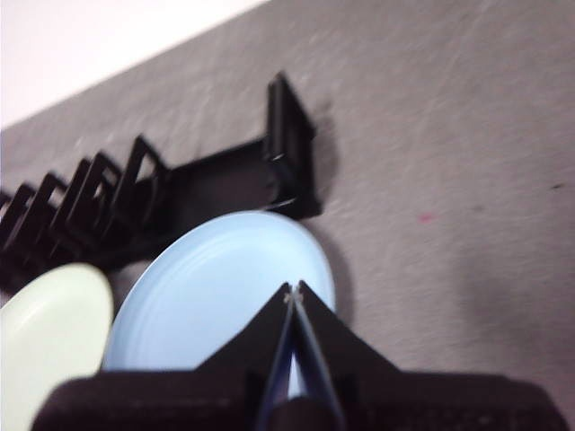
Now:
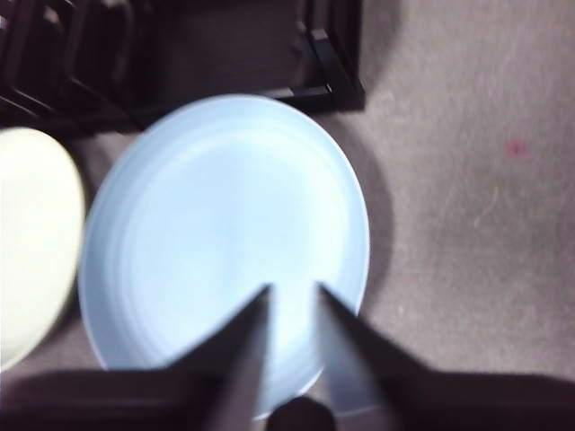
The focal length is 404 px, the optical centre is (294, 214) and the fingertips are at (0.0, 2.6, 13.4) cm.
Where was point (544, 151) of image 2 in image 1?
[443, 216]
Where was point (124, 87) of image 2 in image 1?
[148, 229]
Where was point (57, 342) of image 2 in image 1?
out of view
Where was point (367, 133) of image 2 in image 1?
[326, 227]
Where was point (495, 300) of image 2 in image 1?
[432, 320]
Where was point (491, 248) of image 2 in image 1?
[422, 284]
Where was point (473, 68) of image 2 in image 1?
[388, 177]
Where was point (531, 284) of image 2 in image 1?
[454, 304]
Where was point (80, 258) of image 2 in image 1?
[105, 352]
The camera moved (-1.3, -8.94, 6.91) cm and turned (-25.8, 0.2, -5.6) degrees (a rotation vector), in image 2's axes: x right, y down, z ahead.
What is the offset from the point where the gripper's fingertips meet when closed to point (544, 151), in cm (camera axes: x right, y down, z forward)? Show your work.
Same point in image 1: (443, 216)
Lens distortion: small
Without the rotation = (443, 216) rotated by (25.8, -0.2, 5.6) degrees = (465, 39)
Parallax in y = 39 - 151 = -112 px
Pixels from centre = 39 - 214 = -175 px
Depth = (focal length * move down - pixels from centre * move ahead) / parallax = (404 * (-8.94) - (-175) * 6.91) / (-112) = (-3611.76 - (-1209.25)) / (-112) = -2402.51 / (-112) = 21.5 cm
Right of the camera = (x - centre x) * depth / focal length = (544 - 294) * 21.5 / 404 = 13.3 cm
Down from the camera = (y - centre y) * depth / focal length = (151 - 214) * 21.5 / 404 = -3.4 cm
From the fingertips = (right, down, depth) - fingertips = (13.3, -3.4, 21.5) - (0.0, 2.6, 13.4) = (13.3, -6.0, 8.1) cm
Is that point where the fingertips would close? no
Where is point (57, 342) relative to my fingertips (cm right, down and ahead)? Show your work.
Same point in image 1: out of view, so can't triangulate
Depth by eye ≈ 31.2 cm
Right of the camera = (x - centre x) * depth / focal length = (57 - 294) * 31.2 / 404 = -18.3 cm
Down from the camera = (y - centre y) * depth / focal length = (342 - 214) * 31.2 / 404 = 9.9 cm
From the fingertips = (right, down, depth) - fingertips = (-18.3, 9.9, 31.2) - (0.0, 2.6, 13.4) = (-18.3, 7.3, 17.8) cm
Is that point where the fingertips would close? no
